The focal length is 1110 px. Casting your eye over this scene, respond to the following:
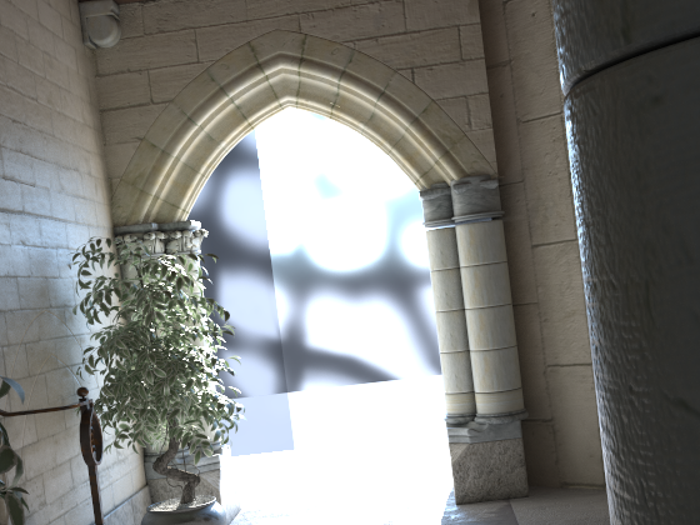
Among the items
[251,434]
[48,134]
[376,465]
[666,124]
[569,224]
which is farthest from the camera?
[251,434]

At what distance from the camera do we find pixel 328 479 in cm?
736

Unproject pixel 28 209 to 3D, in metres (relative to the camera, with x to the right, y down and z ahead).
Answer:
(-1.38, -0.23, 4.80)

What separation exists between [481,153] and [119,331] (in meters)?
2.17

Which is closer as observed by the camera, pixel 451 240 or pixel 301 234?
pixel 451 240

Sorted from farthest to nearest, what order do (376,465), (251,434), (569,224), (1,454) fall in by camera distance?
(251,434) > (376,465) > (569,224) > (1,454)

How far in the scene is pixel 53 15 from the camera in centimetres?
556

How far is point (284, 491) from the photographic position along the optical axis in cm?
707

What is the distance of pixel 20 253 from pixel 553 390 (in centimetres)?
299

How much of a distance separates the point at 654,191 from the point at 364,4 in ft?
19.1

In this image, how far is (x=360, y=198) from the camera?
795 cm

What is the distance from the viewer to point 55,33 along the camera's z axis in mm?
5557

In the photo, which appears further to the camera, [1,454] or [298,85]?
[298,85]

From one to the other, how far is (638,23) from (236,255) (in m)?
7.61

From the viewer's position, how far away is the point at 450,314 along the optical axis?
243 inches

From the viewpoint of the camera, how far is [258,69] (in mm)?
6118

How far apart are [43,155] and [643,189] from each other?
492 centimetres

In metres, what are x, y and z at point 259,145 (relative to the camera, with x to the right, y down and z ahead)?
(-0.65, -0.83, 8.00)

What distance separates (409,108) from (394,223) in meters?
1.94

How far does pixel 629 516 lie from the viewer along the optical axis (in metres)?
0.47

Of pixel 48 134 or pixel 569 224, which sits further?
pixel 569 224

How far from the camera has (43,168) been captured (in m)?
5.08

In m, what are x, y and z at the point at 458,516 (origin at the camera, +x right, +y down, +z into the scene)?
(0.56, 1.32, 5.67)
